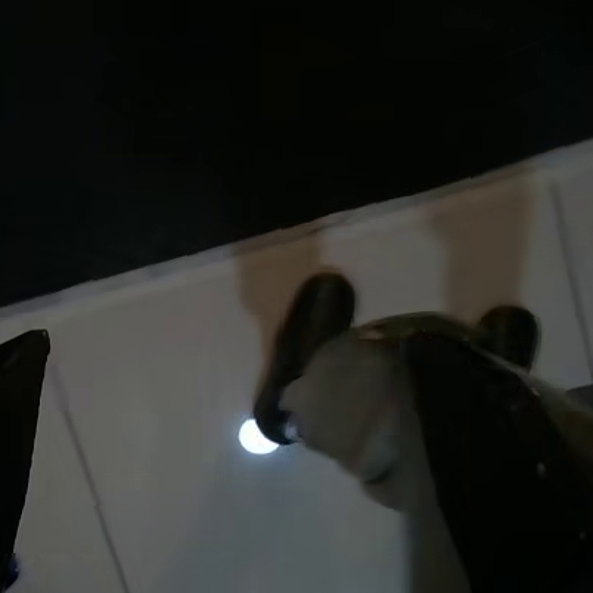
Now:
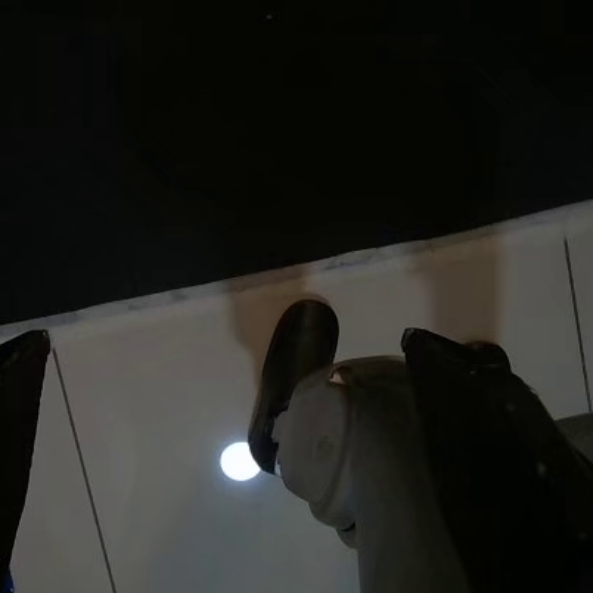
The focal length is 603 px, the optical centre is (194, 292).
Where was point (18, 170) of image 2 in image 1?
out of view
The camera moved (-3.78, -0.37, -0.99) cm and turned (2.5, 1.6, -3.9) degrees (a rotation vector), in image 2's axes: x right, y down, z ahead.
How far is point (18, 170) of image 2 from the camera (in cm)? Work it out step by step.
Same point in image 1: out of view, so can't triangulate
Depth by eye ≈ 65.3 cm
